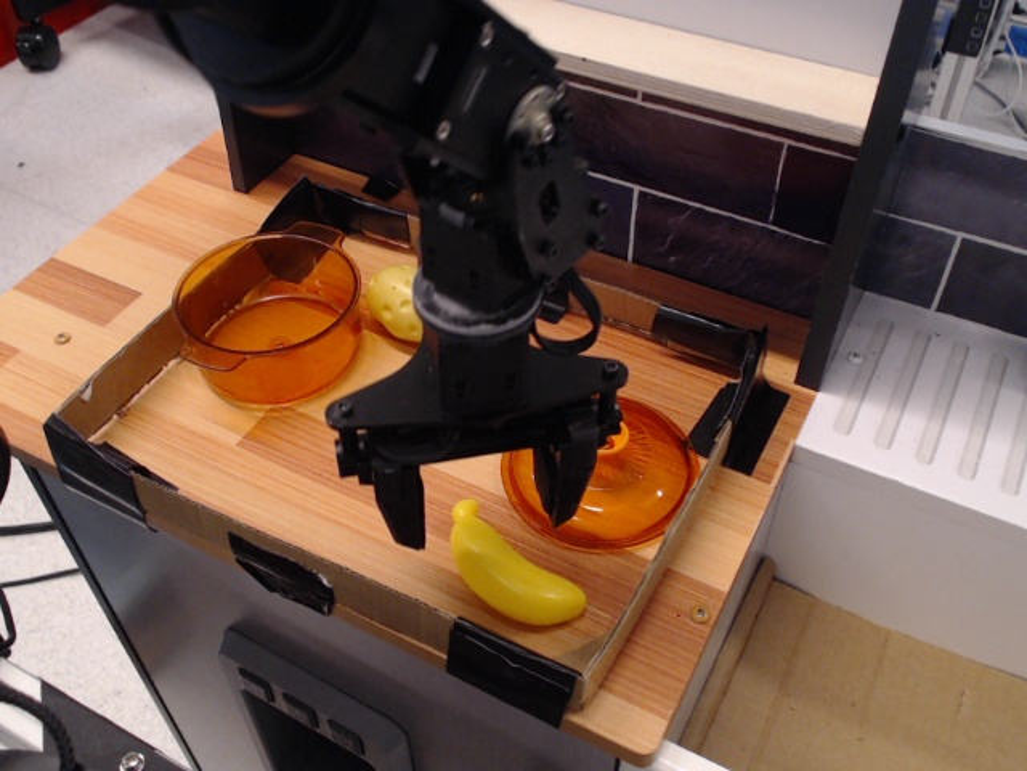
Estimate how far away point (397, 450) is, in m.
0.329
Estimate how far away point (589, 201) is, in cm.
28.2
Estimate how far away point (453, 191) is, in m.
0.274
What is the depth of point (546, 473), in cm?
37.2
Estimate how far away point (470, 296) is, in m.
0.284
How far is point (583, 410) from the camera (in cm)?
34.1
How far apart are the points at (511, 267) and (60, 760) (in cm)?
18.0
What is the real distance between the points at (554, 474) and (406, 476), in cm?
5.9
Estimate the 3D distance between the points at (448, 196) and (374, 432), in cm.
9.4
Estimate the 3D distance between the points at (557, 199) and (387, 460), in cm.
11.0
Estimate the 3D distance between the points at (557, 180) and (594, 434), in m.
0.108
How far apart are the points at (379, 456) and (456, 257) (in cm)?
8.3
